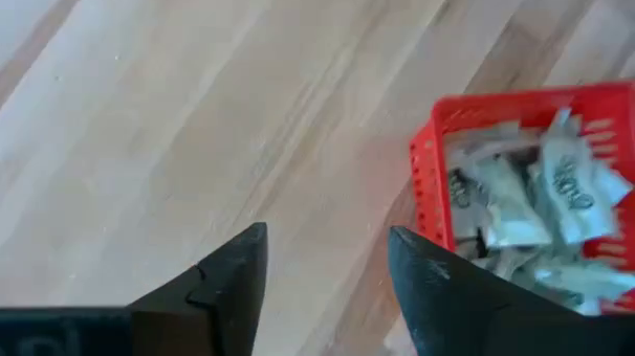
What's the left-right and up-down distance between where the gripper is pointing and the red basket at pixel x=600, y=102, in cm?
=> To center the red basket on the tool axis, the gripper moves 15.3cm to the right and 3.5cm up.
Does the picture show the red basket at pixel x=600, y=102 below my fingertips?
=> No.
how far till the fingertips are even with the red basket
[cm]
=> Moving straight along its axis, the tool tip reaches the level of the red basket after 9.2cm.
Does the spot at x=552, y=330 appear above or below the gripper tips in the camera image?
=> The spot at x=552, y=330 appears below the gripper tips in the camera image.
